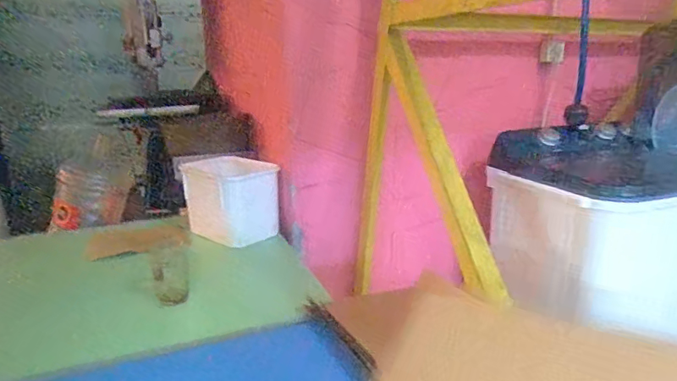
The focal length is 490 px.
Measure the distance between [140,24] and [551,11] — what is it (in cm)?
134.4

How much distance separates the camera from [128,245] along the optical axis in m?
1.343

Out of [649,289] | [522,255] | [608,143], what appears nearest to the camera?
[649,289]

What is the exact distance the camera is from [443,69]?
1458 millimetres

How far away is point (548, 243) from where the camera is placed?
4.072 ft

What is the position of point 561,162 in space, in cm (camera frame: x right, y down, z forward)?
(64.9, -8.0, 143.9)

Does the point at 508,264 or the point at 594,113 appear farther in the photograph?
the point at 594,113

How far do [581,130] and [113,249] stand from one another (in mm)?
1367

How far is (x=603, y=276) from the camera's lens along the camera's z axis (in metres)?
1.177

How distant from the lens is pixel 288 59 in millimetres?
1402

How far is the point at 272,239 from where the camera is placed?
4.568 ft

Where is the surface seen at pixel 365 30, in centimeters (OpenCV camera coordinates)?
(7.4, -44.3, 136.6)

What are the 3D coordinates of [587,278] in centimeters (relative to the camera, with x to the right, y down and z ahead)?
(59.0, 21.0, 117.1)

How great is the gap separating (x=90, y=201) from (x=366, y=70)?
113.7 cm

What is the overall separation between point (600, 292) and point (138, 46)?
5.256 feet

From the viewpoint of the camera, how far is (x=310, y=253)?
4.649 ft

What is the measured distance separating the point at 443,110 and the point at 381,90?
33.8cm

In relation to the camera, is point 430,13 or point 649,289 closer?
point 649,289

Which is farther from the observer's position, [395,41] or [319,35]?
[319,35]

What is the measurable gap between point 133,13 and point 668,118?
67.96 inches

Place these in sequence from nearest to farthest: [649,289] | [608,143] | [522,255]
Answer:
[649,289], [522,255], [608,143]

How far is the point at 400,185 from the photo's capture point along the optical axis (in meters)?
1.428

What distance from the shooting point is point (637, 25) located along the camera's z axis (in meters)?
1.525
